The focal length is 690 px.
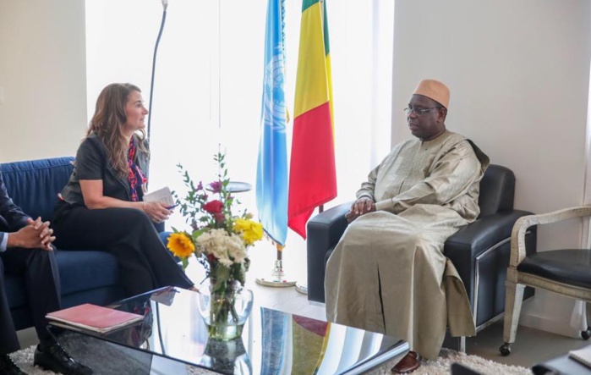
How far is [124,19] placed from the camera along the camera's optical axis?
542 cm

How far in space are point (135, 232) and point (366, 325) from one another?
119cm

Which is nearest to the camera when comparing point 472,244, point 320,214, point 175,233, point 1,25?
point 175,233

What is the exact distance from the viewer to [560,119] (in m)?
3.49

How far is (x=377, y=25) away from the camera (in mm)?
4223

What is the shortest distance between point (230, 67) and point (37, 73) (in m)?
1.52

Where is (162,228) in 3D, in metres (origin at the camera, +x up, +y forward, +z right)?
(-0.22, 3.84, -0.73)

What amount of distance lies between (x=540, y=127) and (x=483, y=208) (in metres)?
0.52

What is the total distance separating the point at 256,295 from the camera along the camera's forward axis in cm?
424

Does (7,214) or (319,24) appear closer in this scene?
(7,214)

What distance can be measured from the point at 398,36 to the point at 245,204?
72.8 inches

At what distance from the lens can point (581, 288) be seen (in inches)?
116

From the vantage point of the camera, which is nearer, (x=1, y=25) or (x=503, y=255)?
(x=503, y=255)

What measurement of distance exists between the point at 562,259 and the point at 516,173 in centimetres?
67

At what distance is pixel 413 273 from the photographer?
9.96ft

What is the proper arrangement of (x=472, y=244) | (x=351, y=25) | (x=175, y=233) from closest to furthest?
(x=175, y=233), (x=472, y=244), (x=351, y=25)

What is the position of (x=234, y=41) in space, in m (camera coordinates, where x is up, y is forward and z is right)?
(1.06, 5.04, -0.44)

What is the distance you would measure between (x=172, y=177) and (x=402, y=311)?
2.99 meters

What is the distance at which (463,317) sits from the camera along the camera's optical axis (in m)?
3.03

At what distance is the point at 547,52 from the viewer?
3490 millimetres

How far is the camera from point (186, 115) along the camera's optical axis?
17.9 ft

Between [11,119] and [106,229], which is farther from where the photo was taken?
[11,119]

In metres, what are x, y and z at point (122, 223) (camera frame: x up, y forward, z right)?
(-0.17, 3.37, -0.84)
